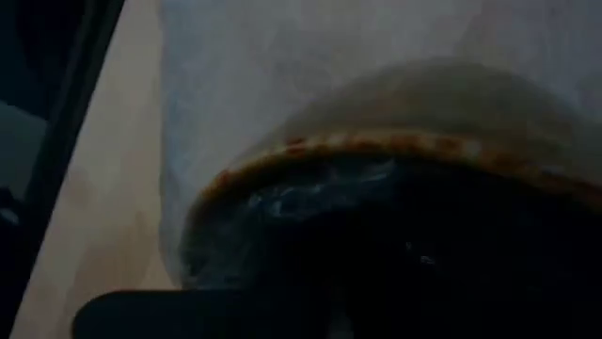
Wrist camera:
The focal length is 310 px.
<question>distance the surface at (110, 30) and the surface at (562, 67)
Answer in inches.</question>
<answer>9.0</answer>
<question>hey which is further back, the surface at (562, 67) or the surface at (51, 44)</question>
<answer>surface at (51, 44)</answer>
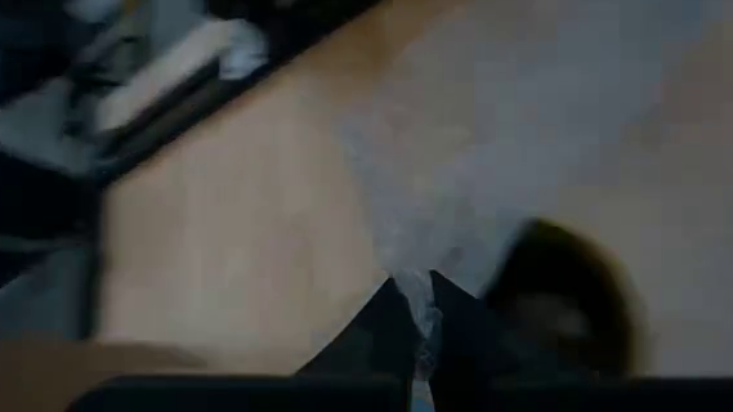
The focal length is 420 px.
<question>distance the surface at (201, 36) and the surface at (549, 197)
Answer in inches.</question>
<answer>20.5</answer>
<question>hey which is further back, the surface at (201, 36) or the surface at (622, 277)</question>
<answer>surface at (201, 36)</answer>
